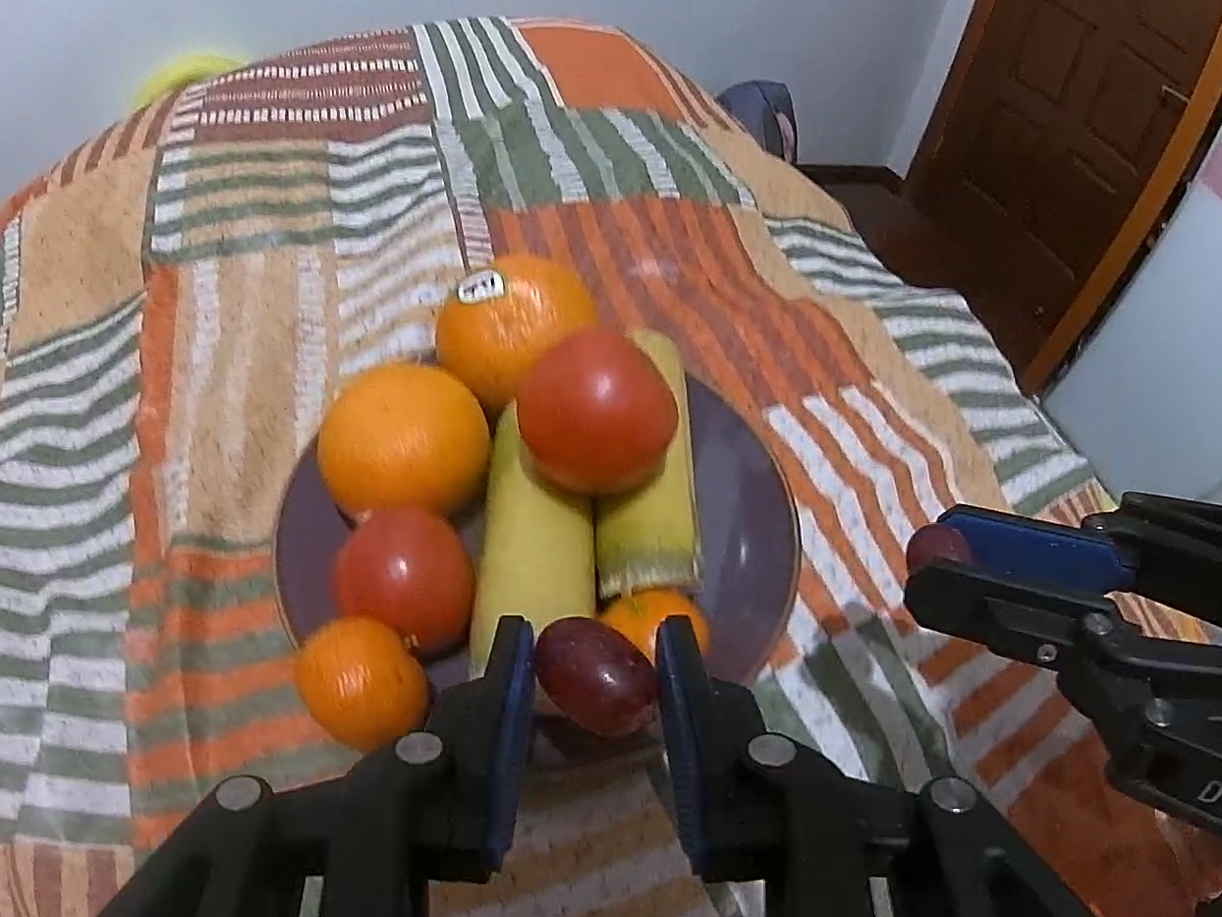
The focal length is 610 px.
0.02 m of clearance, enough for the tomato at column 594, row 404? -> no
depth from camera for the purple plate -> about 0.232 m
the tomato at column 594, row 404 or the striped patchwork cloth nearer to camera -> the tomato
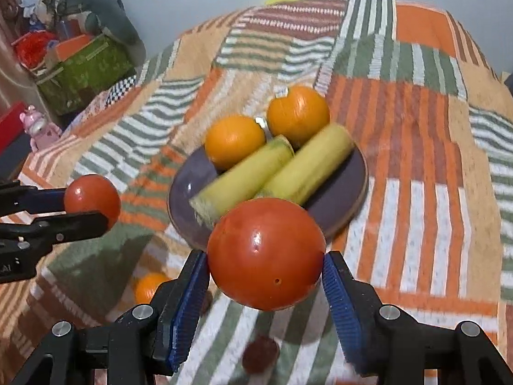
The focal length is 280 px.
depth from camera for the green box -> about 1.260 m
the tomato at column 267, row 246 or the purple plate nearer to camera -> the tomato
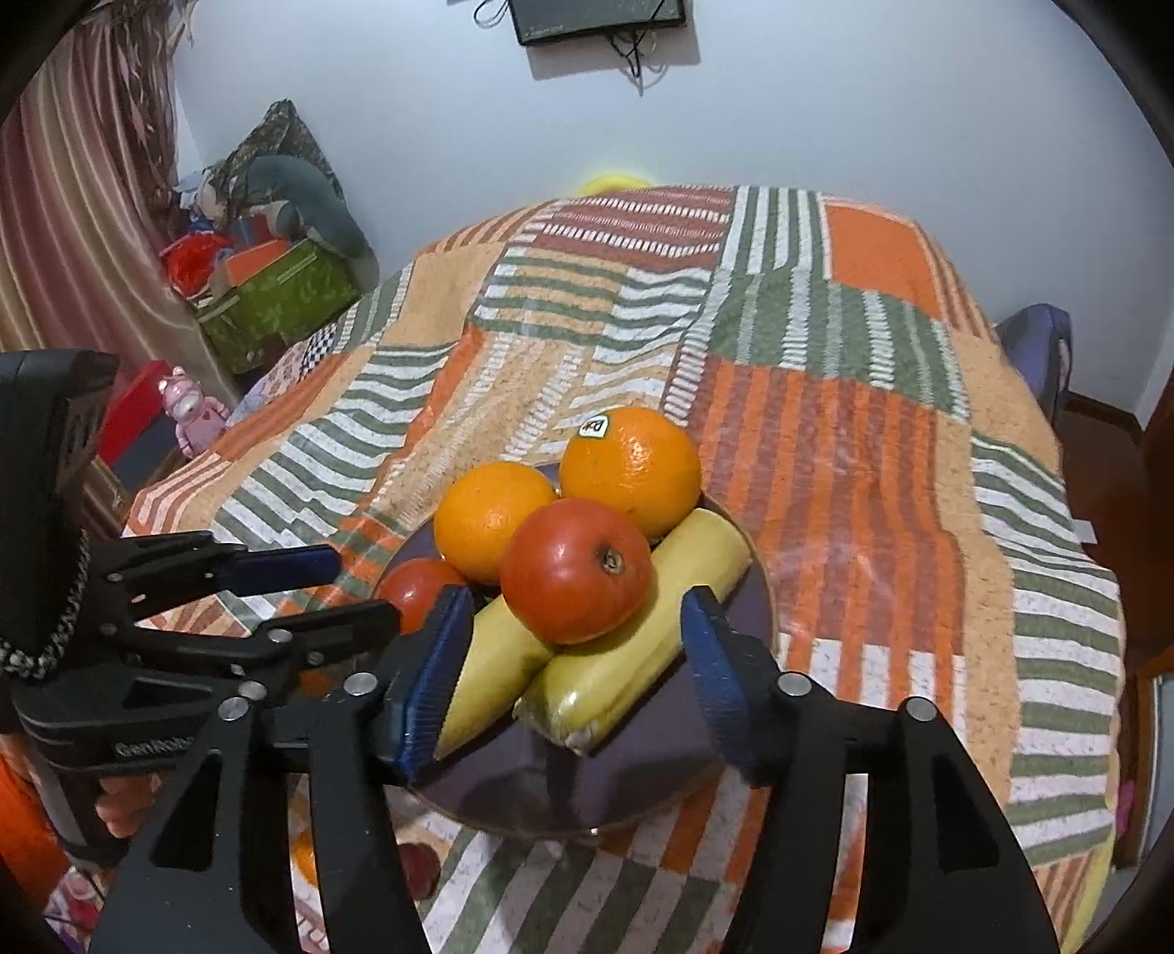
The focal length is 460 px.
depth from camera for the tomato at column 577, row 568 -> about 0.136 m
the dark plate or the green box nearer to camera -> the dark plate
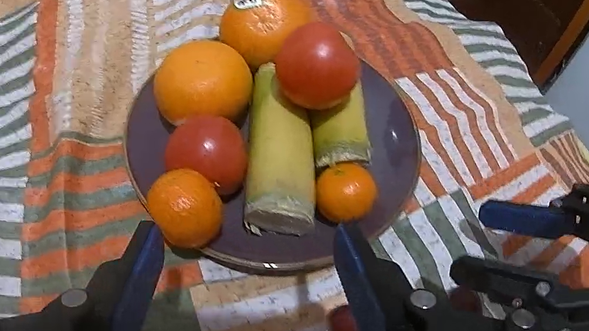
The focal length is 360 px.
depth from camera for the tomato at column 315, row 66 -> about 0.187 m
